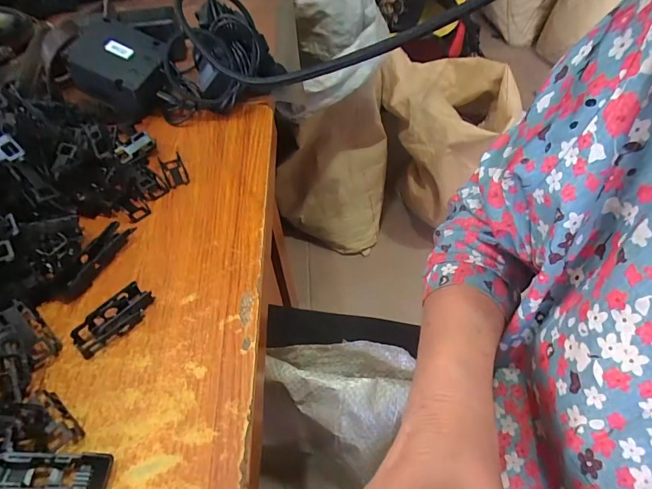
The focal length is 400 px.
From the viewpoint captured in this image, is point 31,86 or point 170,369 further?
point 31,86

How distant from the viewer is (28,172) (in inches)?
12.43

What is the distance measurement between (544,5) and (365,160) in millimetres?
1715

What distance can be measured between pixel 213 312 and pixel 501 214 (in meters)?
0.208

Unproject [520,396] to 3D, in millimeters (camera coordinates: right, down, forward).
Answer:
(138, 108, 274)

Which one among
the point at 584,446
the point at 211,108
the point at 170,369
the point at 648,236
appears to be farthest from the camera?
the point at 211,108

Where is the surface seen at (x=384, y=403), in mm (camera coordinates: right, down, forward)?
(50, 133, 332)

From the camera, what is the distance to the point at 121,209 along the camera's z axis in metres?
0.352

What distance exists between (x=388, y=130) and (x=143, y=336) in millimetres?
941

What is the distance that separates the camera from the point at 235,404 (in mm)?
238

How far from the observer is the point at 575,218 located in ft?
0.644

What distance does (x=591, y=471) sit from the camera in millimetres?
185

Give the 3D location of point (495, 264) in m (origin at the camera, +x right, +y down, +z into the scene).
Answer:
(0.124, 0.015, 0.284)

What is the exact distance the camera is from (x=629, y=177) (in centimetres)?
19.3

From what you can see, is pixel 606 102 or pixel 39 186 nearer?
pixel 606 102

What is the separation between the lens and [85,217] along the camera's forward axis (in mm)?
349

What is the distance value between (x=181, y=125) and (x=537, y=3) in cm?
226.3

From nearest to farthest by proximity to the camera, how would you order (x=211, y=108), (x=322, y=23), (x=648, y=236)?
1. (x=648, y=236)
2. (x=211, y=108)
3. (x=322, y=23)

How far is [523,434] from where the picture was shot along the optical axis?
10.43 inches

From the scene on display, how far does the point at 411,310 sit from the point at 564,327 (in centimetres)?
68.3

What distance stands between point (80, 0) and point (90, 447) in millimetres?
820

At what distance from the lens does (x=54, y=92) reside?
1.460 feet
